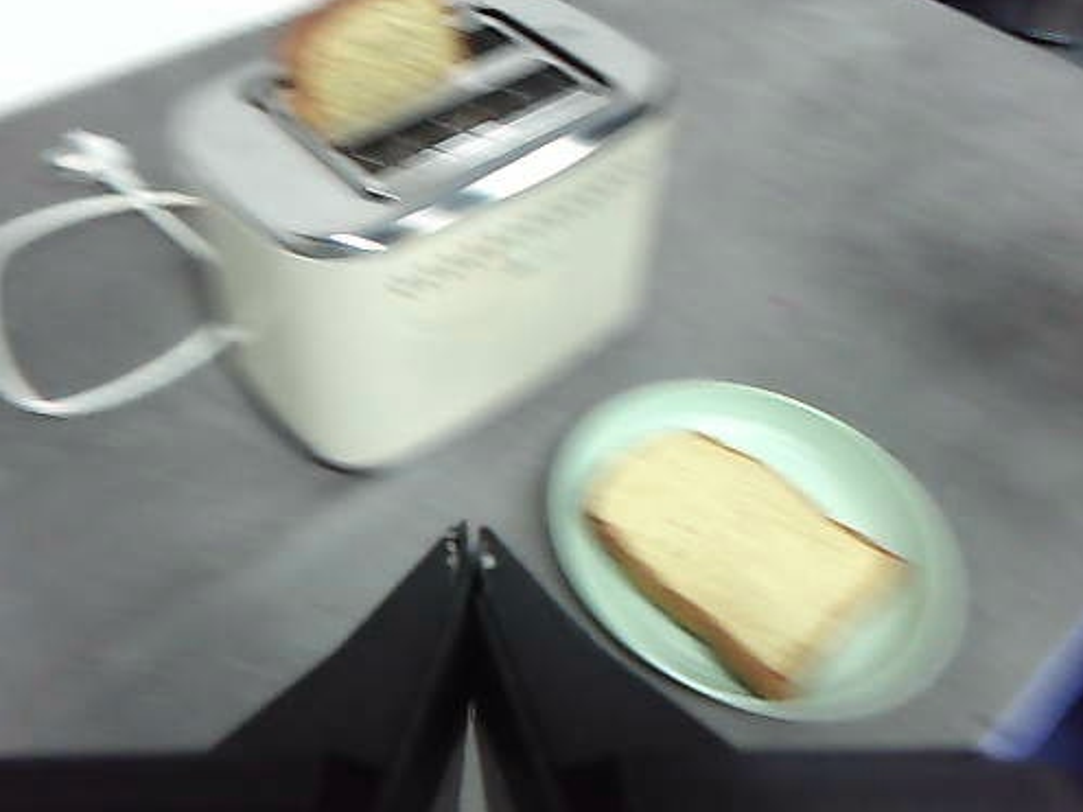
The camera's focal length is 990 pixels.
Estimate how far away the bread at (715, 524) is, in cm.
50.0
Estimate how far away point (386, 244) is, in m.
0.441
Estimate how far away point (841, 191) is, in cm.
76.2
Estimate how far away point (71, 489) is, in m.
0.562
